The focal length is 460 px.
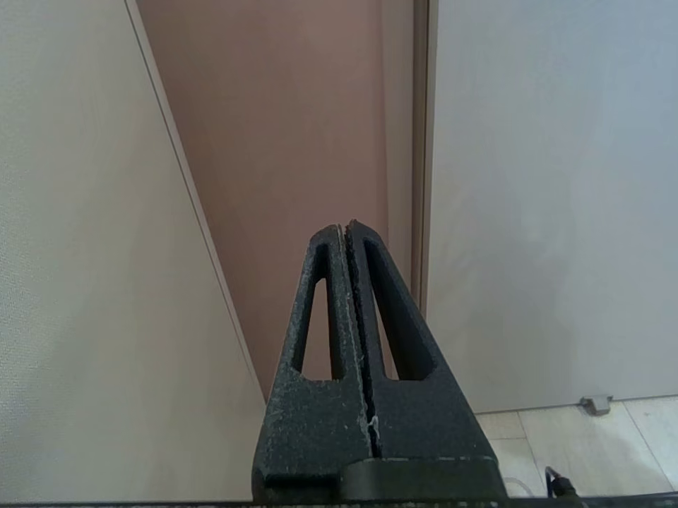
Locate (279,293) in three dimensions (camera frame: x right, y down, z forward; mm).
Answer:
(-103, 68, 776)

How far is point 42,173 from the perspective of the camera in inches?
11.24

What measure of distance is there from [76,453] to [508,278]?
0.588 m

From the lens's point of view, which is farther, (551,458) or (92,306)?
(551,458)

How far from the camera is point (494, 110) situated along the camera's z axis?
0.549 meters

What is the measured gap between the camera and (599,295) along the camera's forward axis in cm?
70.7

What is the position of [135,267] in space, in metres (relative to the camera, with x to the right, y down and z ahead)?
(-0.182, 0.012, 0.396)

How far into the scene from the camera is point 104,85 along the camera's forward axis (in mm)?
374

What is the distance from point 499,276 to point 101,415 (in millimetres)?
555

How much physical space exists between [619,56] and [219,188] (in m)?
0.506

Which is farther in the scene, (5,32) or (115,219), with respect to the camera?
(115,219)

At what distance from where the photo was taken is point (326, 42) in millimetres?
543

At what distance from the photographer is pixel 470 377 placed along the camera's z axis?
32.21 inches

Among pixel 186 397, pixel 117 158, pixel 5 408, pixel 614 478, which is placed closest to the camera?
pixel 5 408

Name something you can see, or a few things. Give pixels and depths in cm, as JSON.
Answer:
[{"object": "small doorstop", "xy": [595, 404], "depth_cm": 82.0}]

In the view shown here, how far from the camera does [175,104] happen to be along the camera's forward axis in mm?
585

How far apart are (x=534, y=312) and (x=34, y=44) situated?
703 mm

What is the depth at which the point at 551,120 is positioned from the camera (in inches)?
21.83
